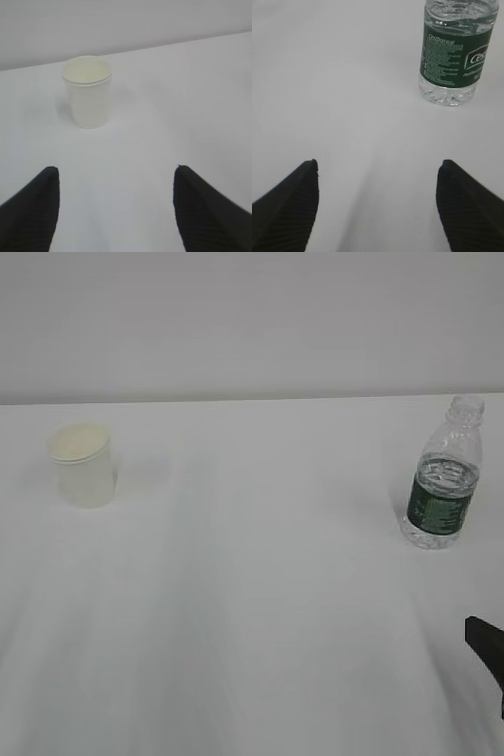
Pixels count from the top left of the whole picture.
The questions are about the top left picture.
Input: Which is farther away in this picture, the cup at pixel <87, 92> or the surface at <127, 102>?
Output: the surface at <127, 102>
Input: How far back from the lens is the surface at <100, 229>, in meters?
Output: approx. 0.253 m
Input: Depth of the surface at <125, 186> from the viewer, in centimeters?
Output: approx. 29.4 cm
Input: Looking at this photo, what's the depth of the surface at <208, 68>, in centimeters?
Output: approx. 51.9 cm
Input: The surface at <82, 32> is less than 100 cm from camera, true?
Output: yes
